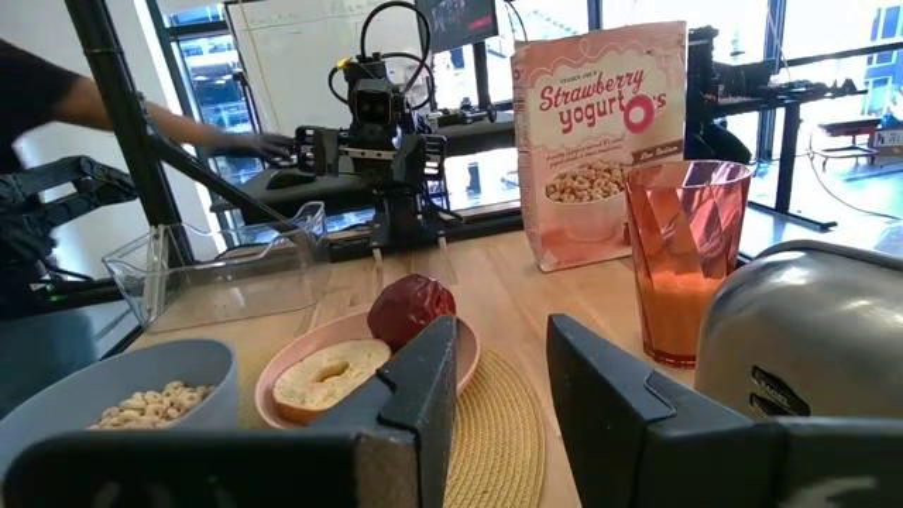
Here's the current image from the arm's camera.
From the end effector fingertips to the bagel it is 335 millimetres.
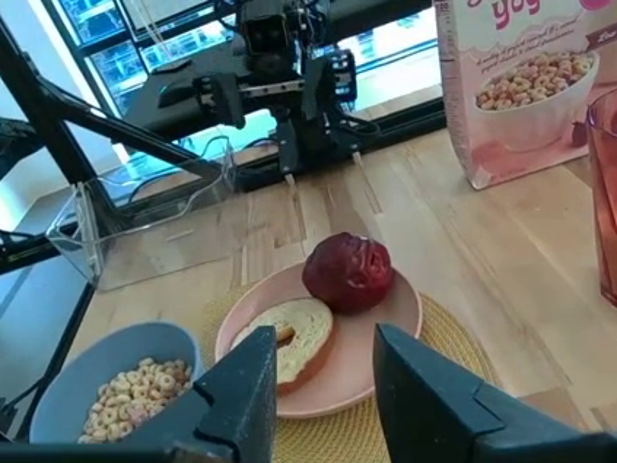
From the end effector fingertips to the red apple it is 323 millimetres.
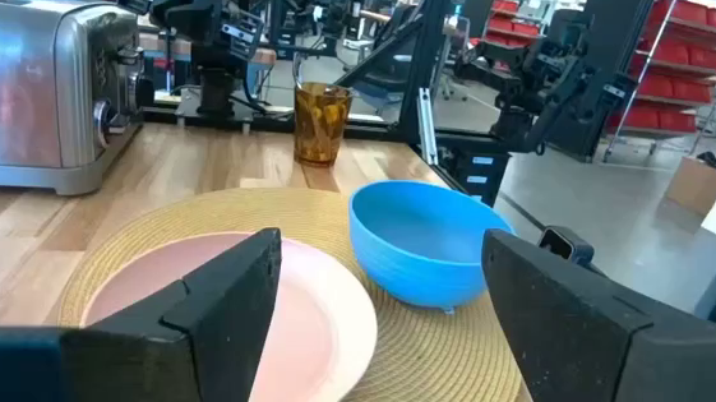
From the end effector fingertips to the plate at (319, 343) it is 219 millimetres.
